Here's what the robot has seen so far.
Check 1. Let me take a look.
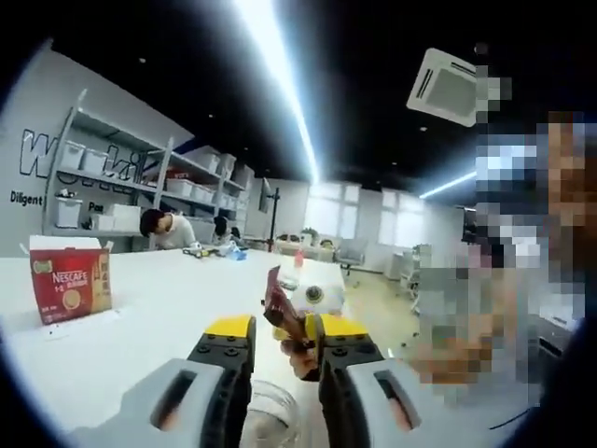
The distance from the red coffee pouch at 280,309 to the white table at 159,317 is 0.48 m.
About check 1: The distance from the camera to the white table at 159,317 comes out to 0.38 m.
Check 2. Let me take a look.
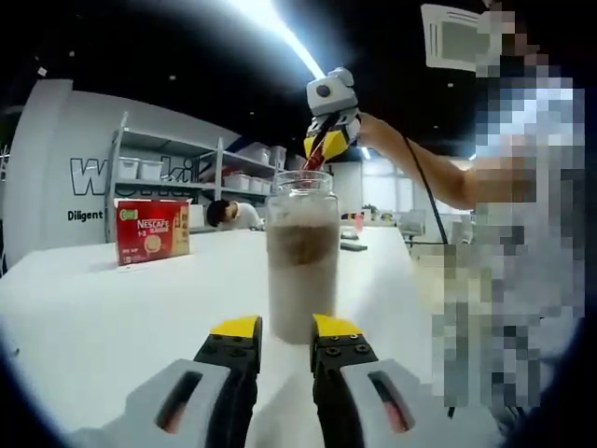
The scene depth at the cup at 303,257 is 0.16 m.
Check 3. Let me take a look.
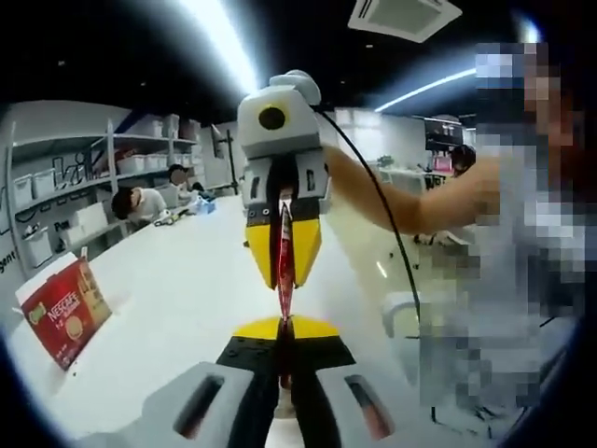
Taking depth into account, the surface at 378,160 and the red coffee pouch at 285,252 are 4.88 m apart.
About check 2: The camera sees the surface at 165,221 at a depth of 0.48 m.
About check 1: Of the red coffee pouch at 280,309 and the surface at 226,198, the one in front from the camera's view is the red coffee pouch at 280,309.
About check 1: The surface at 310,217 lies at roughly 5.20 m from the camera.
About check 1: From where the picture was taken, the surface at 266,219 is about 5.07 m away.
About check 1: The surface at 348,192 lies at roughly 5.04 m from the camera.
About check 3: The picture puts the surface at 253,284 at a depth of 0.46 m.
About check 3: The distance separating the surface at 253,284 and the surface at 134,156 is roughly 2.72 m.
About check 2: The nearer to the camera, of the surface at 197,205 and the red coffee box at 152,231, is the red coffee box at 152,231.
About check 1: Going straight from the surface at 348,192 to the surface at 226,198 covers 3.11 m.
